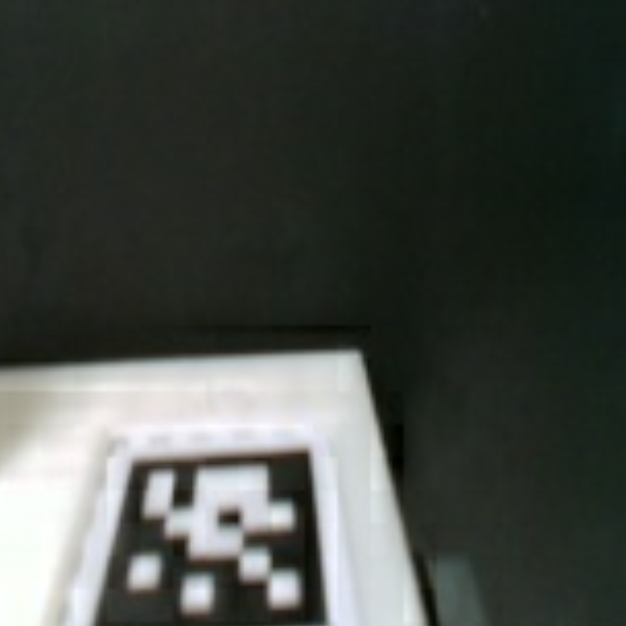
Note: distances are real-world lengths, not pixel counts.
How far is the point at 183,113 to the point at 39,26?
2.0 cm

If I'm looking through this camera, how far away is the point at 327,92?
8.8 cm

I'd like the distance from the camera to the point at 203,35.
8.6 cm

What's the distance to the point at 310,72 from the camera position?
8.7 cm

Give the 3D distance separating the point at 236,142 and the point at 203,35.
0.9 cm

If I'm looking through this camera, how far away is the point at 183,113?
8.7 cm

